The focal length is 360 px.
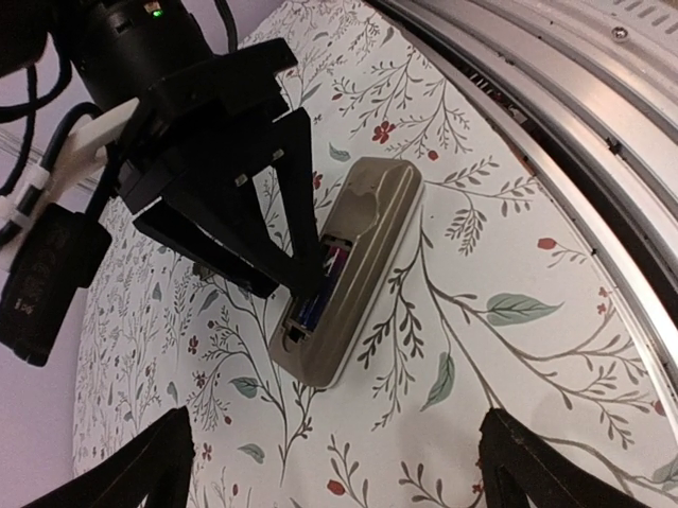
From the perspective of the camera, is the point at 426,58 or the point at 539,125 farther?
the point at 426,58

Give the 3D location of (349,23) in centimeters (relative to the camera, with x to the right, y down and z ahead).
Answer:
(1.2, -24.7, 33.5)

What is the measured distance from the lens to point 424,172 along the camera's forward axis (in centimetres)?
20.0

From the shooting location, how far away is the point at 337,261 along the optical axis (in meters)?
0.186

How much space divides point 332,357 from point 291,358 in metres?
0.022

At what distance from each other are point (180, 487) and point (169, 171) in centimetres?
9.9

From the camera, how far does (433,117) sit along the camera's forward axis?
0.694 feet

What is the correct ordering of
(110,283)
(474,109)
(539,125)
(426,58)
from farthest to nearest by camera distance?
1. (110,283)
2. (426,58)
3. (474,109)
4. (539,125)

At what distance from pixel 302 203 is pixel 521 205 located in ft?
0.336

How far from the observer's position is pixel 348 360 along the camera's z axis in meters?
0.186

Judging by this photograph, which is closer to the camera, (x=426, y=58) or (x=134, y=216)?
(x=426, y=58)

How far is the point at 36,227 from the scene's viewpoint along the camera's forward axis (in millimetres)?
86

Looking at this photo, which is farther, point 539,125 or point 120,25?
point 539,125

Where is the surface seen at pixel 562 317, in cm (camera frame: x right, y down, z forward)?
(9.2, 2.6, 12.7)

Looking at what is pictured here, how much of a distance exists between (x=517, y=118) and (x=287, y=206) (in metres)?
0.140

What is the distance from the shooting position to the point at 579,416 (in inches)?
4.26

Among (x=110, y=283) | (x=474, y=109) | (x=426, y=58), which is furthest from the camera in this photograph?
(x=110, y=283)

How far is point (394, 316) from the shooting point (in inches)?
7.05

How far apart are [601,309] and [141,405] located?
385mm

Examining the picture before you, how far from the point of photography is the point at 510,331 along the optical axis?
0.459 ft

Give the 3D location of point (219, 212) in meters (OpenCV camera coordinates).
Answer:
(-0.042, -0.014, 0.121)

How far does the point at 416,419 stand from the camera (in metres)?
0.151

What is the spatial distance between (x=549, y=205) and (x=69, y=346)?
742mm
